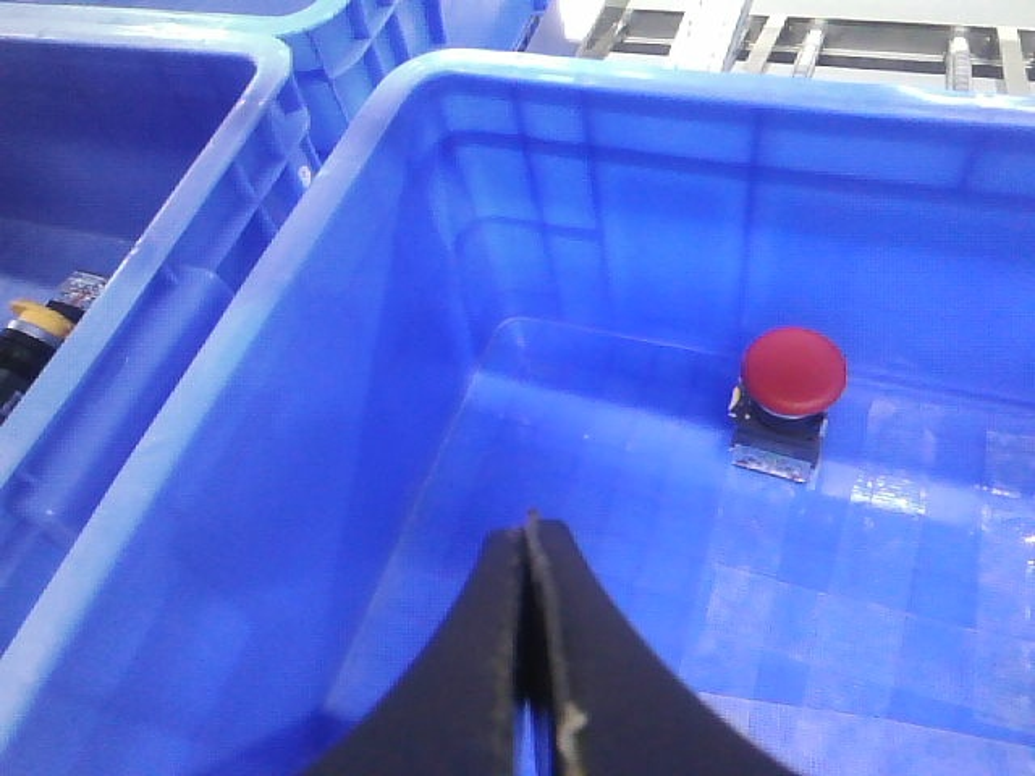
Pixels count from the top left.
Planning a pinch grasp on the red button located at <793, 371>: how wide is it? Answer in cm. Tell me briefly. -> Approximately 3.5 cm.
